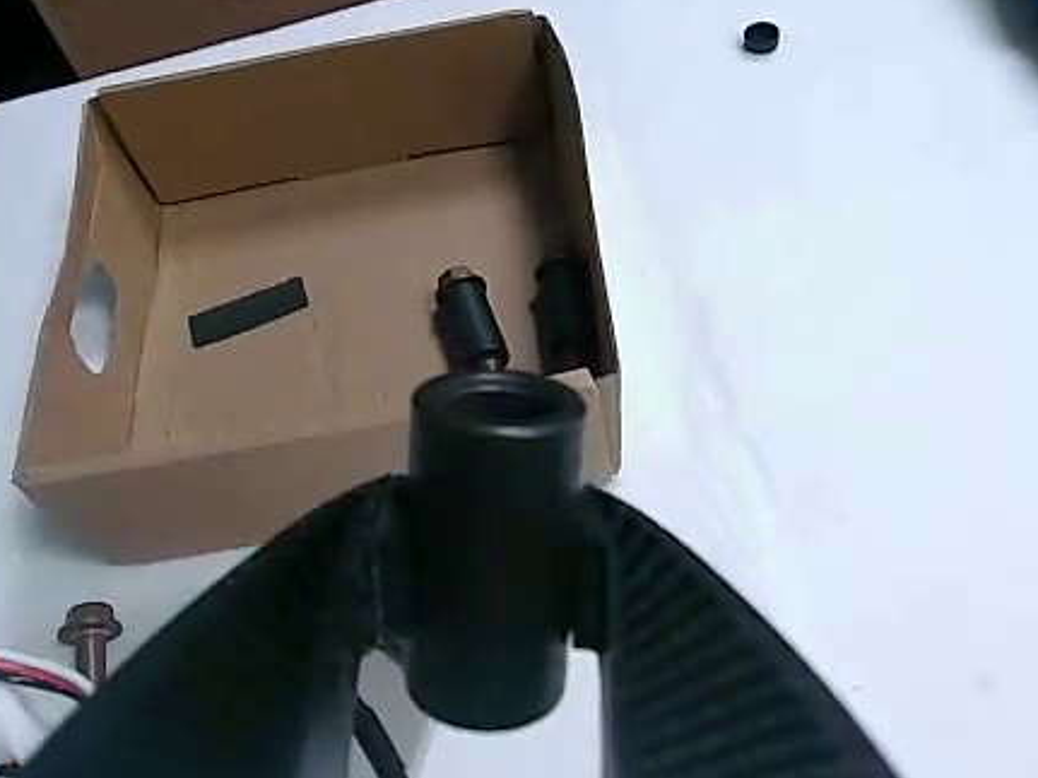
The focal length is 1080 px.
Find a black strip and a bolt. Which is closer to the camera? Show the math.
Black strip: at (251, 311), depth ≈ 45.7 cm
Bolt: at (90, 625), depth ≈ 36.5 cm
Compare the depths: 36.5 < 45.7
Closer to the camera: bolt
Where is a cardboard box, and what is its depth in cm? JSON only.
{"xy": [364, 167], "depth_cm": 50.1}
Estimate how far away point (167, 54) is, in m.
1.598
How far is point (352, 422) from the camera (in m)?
0.334
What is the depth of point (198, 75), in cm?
45.3
